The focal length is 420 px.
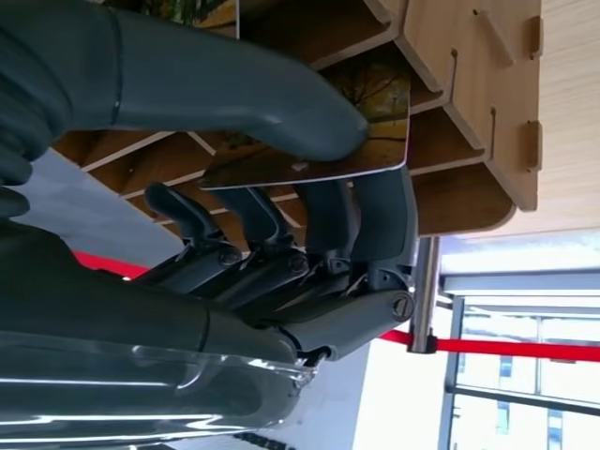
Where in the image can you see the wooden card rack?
(470, 84)

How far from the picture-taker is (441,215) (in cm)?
22.0

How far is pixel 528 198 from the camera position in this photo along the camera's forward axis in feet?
0.638

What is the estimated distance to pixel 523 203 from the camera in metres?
0.191

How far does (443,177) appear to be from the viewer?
0.228 meters

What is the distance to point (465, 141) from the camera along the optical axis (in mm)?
184
